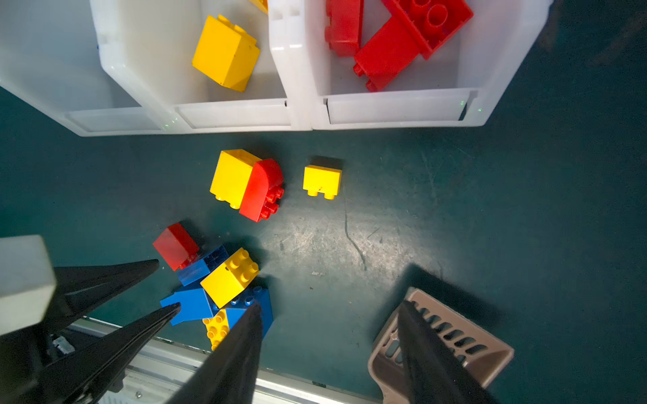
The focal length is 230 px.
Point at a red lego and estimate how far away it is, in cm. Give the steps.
Location: (264, 191)
Opposite edges: (254, 221), (274, 161)
Apparent span = sqrt((274 - 254)^2 + (221 - 161)^2) = 63 px
Actual span ≈ 5.5 cm
Depth = focal length * actual span / apparent span = 230 * 5.5 / 63 = 20.1 cm
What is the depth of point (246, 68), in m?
0.198
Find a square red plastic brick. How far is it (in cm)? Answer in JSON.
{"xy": [174, 244], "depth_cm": 24.6}
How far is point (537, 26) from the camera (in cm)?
10.3
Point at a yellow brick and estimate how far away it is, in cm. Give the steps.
Location: (237, 162)
Opposite edges: (216, 169), (247, 183)
Apparent span = sqrt((247 - 216)^2 + (183 - 169)^2) = 34 px
Actual span ≈ 3.1 cm
Depth = focal length * actual span / apparent span = 230 * 3.1 / 34 = 21.0 cm
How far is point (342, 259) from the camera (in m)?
0.224
